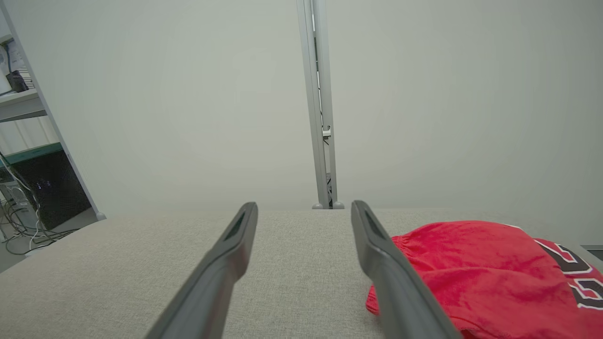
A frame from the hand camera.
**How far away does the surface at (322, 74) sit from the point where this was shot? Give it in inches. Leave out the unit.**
24.7

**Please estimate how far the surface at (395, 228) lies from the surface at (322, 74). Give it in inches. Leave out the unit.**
17.4

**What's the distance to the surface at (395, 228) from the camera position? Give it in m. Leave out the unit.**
0.382

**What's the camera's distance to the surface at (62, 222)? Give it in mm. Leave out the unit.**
1178

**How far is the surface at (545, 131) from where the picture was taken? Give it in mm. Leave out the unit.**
562

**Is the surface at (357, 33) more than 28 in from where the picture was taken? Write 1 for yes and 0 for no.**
0

